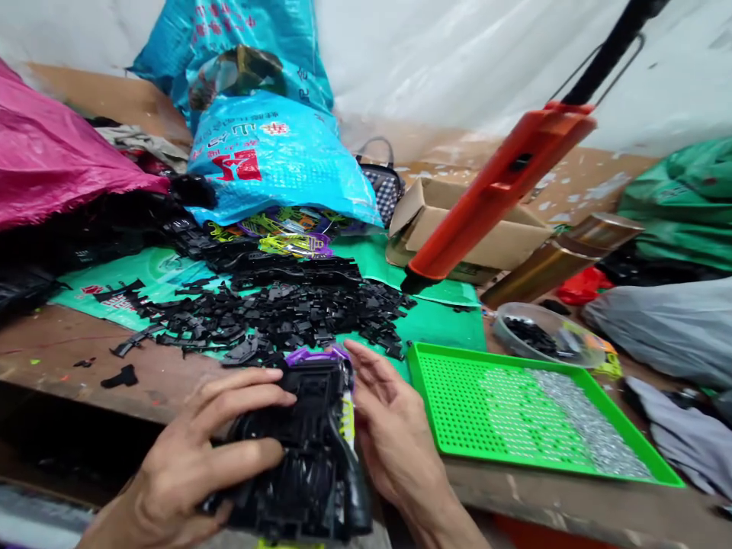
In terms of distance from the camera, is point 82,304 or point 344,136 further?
point 344,136

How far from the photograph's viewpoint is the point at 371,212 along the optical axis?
0.536m

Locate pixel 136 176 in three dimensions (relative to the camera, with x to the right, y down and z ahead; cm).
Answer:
(-33.2, -19.0, 28.4)

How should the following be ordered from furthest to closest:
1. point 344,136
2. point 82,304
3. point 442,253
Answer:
point 344,136, point 82,304, point 442,253

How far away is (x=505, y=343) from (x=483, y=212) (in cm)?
35.0

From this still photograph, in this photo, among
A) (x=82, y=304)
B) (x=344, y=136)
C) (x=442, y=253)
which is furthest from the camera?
(x=344, y=136)

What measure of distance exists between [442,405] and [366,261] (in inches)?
13.94

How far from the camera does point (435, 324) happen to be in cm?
45.1

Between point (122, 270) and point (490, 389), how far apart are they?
2.080 feet

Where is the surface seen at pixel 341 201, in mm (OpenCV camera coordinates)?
(-54, -201, 488)

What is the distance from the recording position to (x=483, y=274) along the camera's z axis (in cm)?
57.6

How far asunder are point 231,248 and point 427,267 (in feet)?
1.210

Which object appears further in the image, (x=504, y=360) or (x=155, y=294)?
(x=504, y=360)

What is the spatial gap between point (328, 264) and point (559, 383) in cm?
42.1

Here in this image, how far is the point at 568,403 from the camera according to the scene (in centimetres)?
38.3

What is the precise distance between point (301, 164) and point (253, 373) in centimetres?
51.2

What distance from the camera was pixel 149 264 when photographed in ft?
1.235

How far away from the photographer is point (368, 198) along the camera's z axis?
0.555 m

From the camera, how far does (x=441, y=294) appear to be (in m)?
0.521

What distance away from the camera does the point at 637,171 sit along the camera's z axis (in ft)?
2.728

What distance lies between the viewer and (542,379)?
405mm

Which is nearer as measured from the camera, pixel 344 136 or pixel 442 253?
pixel 442 253

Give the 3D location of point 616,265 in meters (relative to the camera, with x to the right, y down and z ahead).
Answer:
(0.652, -0.032, 0.798)
